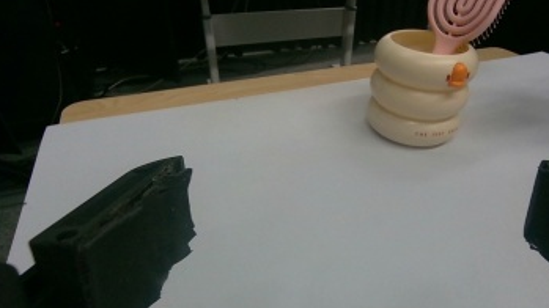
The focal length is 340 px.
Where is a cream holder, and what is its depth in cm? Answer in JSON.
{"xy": [419, 80], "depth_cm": 31.5}
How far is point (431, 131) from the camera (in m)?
0.34
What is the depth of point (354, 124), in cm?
39.3
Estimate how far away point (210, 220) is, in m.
0.26
